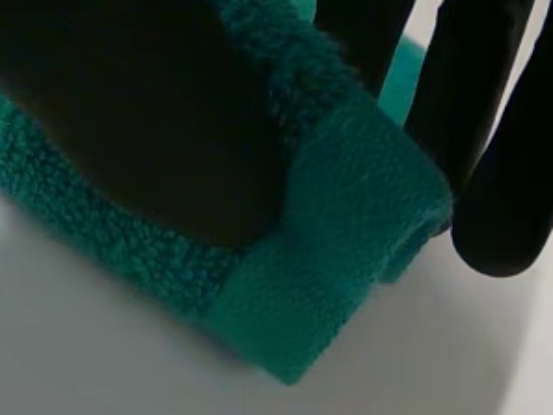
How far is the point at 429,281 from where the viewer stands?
0.192 metres

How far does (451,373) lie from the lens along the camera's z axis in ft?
0.585

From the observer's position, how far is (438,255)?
7.84 inches

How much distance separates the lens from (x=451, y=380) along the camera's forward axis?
17.7cm

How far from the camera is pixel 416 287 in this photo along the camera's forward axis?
0.189m

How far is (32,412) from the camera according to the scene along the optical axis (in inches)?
5.09

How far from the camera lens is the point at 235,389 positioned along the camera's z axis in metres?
0.149

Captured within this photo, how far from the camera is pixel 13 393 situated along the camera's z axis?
0.130 m
